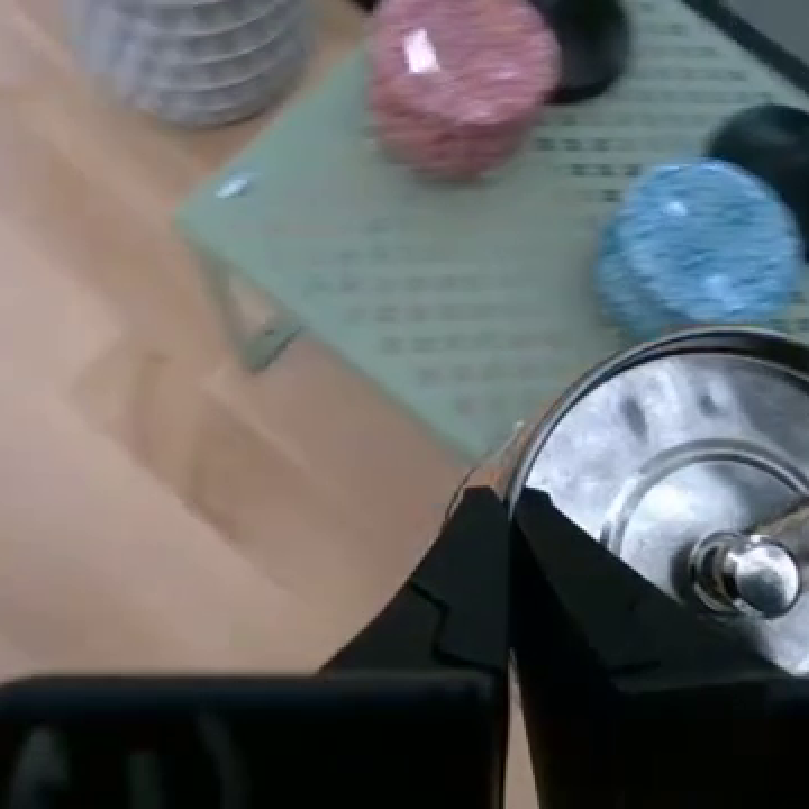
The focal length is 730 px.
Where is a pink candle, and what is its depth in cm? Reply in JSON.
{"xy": [457, 79], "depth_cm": 23.4}
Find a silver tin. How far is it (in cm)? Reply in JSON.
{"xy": [749, 517], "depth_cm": 12.4}
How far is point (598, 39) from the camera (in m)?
0.285
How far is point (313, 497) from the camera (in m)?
0.363
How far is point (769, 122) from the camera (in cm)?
28.8
